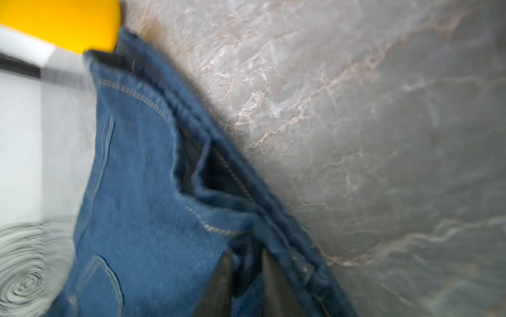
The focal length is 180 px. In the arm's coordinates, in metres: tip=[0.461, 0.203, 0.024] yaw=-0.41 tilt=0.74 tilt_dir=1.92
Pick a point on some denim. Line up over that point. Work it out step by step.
Denim: at (153, 194)
Going straight down, the gripper lands at: (249, 259)
Offset right in the picture ~ -0.090 m
Offset up in the picture ~ 0.025 m
Picture right, in the arm's axes = (cos(yaw), sin(yaw)) = (cos(-0.41), sin(-0.41)) = (0.917, -0.399)
Picture up, in the arm's axes = (-sin(yaw), cos(yaw)) = (0.399, 0.917)
Move = offset right * picture right + offset up * picture up = -0.090 * (0.917, -0.399) + 0.025 * (0.399, 0.917) = (-0.073, 0.059) m
Target = tip + move = (0.461, 0.203) + (-0.073, 0.059) = (0.388, 0.262) m
Length of the move = sqrt((-0.073)**2 + 0.059**2) = 0.094 m
Lined up before the move (within 0.02 m)? 0.094 >= 0.02, so no
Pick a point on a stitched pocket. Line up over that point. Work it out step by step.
Stitched pocket: at (97, 299)
Going straight down, the gripper lands at: (249, 259)
Offset right in the picture ~ -0.205 m
Offset up in the picture ~ -0.096 m
Picture right, in the arm's axes = (cos(yaw), sin(yaw)) = (cos(-0.41), sin(-0.41)) = (0.917, -0.399)
Picture up, in the arm's axes = (-sin(yaw), cos(yaw)) = (0.399, 0.917)
Move = offset right * picture right + offset up * picture up = -0.205 * (0.917, -0.399) + (-0.096) * (0.399, 0.917) = (-0.226, -0.006) m
Target = tip + move = (0.461, 0.203) + (-0.226, -0.006) = (0.235, 0.197) m
Length of the move = sqrt((-0.226)**2 + (-0.006)**2) = 0.226 m
Lined up before the move (within 0.02 m)? 0.226 >= 0.02, so no
